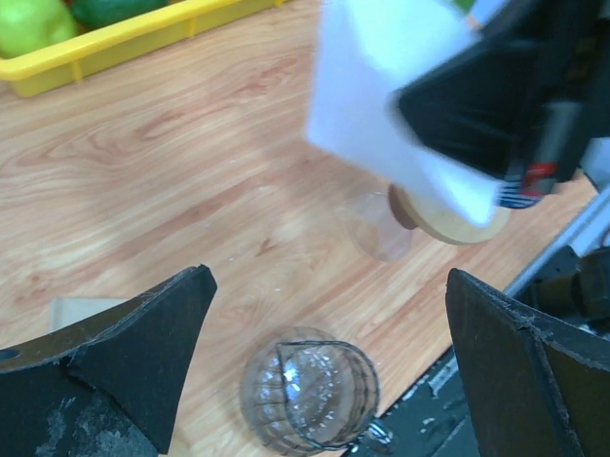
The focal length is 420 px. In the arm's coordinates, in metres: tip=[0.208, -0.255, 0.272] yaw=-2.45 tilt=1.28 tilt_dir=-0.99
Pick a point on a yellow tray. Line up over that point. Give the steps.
Yellow tray: pixel (55, 66)
Going straight down, the gripper lands at: (221, 344)
Error right in the image ≈ -0.169 m
Error up in the image ≈ 0.219 m
Image right, in the arm's axes = (cos(yaw), sin(yaw)) = (cos(-2.45), sin(-2.45)) = (-0.770, -0.638)
Image up, in the arm's axes = (-sin(yaw), cos(yaw)) = (0.638, -0.770)
Move = error right * image right + error up * image up = -0.169 * (-0.770, -0.638) + 0.219 * (0.638, -0.770) = (0.270, -0.061) m
New position = tip + move = (0.208, -0.255) + (0.270, -0.061) = (0.478, -0.316) m
Length of the move = sqrt(0.270^2 + (-0.061)^2) = 0.277 m
Already lined up (within 0.02 m)? 0.277 >= 0.02, so no
